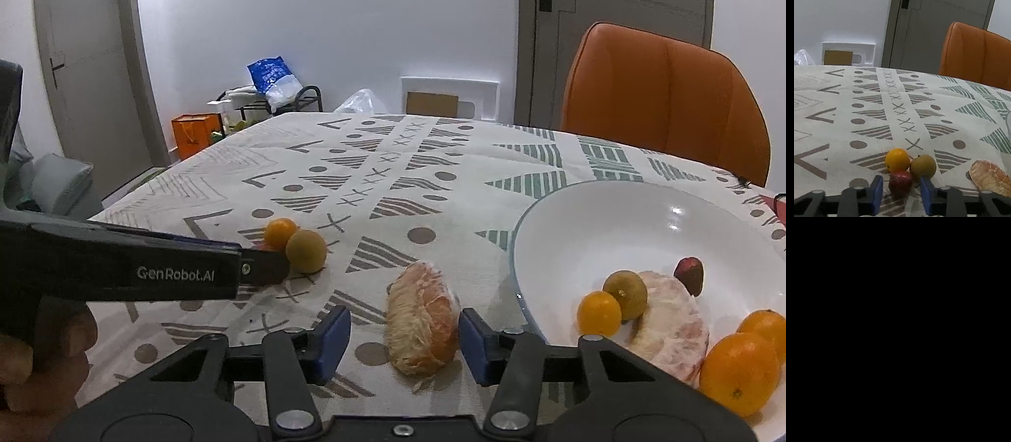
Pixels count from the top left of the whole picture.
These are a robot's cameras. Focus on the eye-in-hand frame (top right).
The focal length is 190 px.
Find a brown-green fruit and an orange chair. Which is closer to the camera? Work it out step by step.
Brown-green fruit: pixel (923, 166), depth ≈ 17.4 cm
Orange chair: pixel (983, 57), depth ≈ 69.3 cm
Comparison: 17.4 < 69.3
Closer to the camera: brown-green fruit
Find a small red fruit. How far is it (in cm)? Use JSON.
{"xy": [900, 183], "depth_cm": 16.0}
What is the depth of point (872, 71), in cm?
39.6
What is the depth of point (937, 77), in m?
0.429
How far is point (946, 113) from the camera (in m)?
0.300
